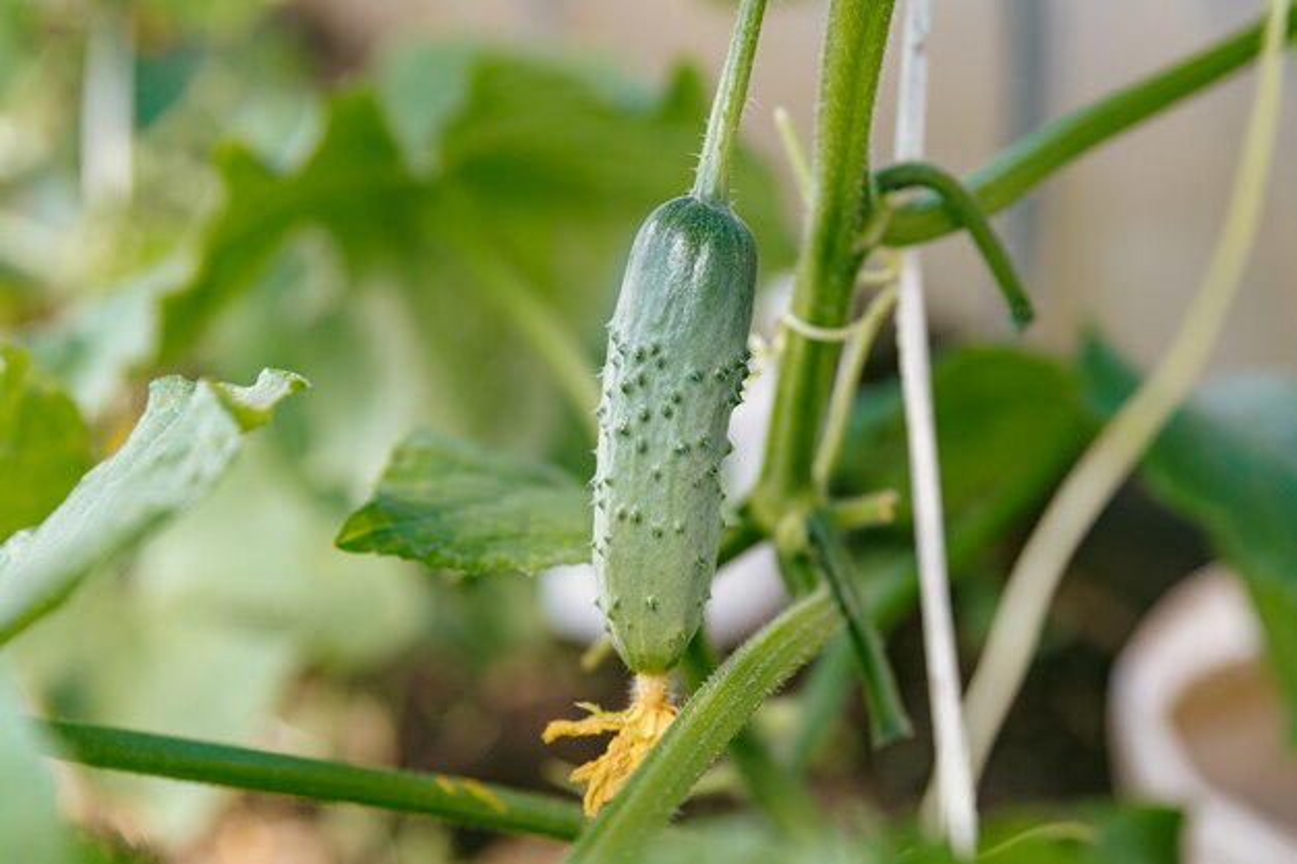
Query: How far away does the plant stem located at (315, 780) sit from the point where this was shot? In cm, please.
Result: approx. 54.2 cm
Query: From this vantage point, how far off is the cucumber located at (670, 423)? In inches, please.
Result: approx. 19.5 in
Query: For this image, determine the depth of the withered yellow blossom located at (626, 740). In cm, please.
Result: approx. 51.2 cm
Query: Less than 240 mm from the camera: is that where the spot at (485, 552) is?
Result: no
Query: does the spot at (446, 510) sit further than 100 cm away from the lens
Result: no
